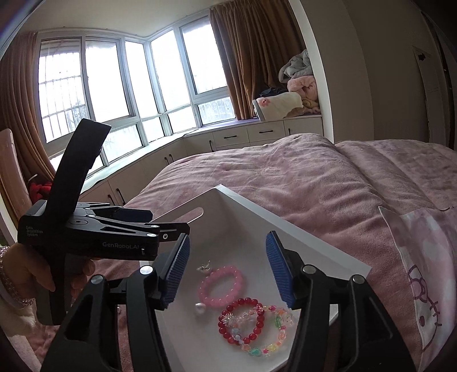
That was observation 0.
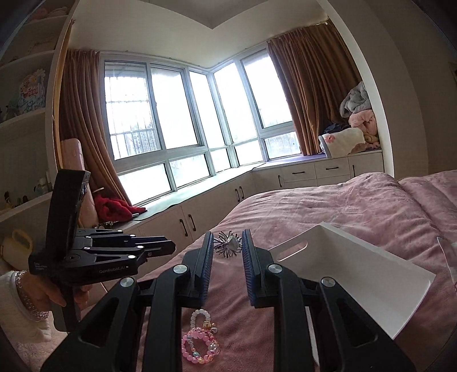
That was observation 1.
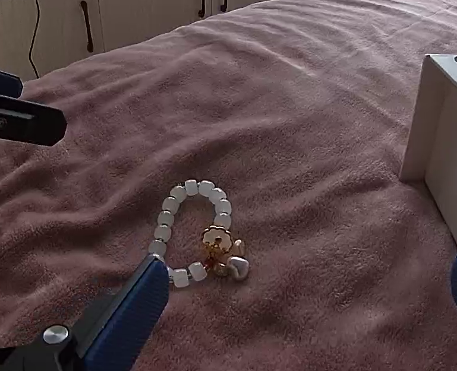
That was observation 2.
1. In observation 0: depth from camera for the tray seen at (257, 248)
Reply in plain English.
I'd say 10.9 inches.
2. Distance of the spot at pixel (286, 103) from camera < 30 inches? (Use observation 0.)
no
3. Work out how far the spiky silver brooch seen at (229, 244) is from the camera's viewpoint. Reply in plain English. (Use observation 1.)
The camera is 4.6 inches from the spiky silver brooch seen at (229, 244).
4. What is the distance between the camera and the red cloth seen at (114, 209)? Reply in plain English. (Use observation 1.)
Looks like 37.3 inches.
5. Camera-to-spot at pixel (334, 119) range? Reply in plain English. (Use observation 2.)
Its depth is about 11.0 inches.
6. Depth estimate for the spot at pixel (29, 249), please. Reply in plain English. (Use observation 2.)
It's 8.2 inches away.
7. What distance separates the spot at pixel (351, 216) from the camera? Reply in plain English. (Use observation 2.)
About 8.5 inches from the camera.
